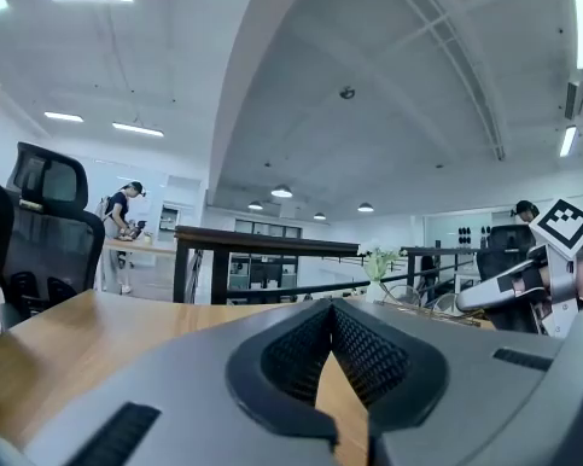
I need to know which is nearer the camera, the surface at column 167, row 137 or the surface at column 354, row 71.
The surface at column 354, row 71 sits closer.
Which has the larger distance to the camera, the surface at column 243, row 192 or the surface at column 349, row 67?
The surface at column 243, row 192.
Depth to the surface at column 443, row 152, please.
The surface at column 443, row 152 sits about 3.23m away.
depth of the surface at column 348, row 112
2.85m, roughly.
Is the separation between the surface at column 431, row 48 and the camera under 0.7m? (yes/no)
No
